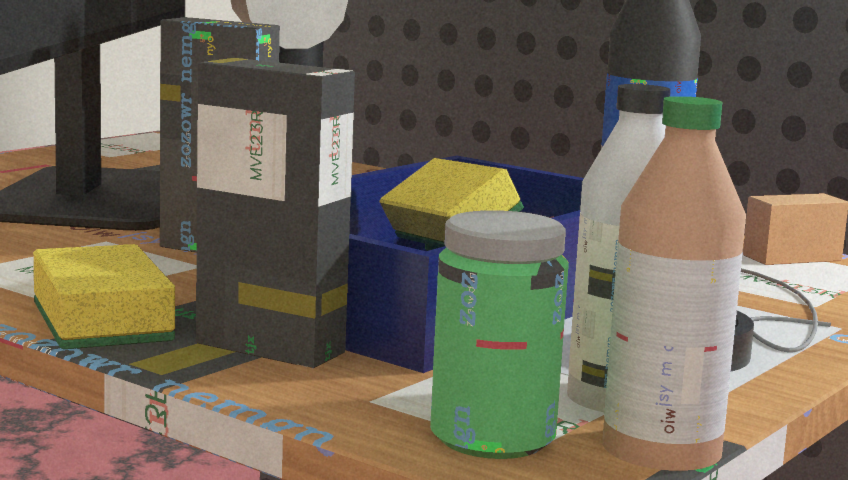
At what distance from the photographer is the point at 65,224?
1.22 meters

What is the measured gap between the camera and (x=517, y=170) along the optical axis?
117.7 centimetres

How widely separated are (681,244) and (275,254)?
0.27 metres

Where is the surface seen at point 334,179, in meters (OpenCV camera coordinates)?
(-0.055, -0.037, 0.878)

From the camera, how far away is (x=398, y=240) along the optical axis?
1.16 metres

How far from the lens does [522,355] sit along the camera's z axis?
29.24 inches

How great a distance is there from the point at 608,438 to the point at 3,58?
1.833ft

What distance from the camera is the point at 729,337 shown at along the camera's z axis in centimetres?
75.4

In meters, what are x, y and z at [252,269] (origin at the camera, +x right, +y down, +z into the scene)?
(-0.108, 0.019, 0.897)

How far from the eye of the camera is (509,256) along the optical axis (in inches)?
28.80

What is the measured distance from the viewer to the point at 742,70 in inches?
57.95

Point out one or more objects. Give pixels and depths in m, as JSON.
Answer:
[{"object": "sponge", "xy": [446, 197], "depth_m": 1.033}, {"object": "bottle", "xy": [675, 299], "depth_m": 0.735}]

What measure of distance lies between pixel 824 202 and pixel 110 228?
60.8cm

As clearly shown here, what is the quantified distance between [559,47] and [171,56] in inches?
23.19

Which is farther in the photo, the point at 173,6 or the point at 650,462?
the point at 173,6

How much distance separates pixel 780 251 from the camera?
1.21 meters

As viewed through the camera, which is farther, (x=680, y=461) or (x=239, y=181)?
(x=239, y=181)

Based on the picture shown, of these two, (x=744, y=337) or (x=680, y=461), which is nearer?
(x=680, y=461)
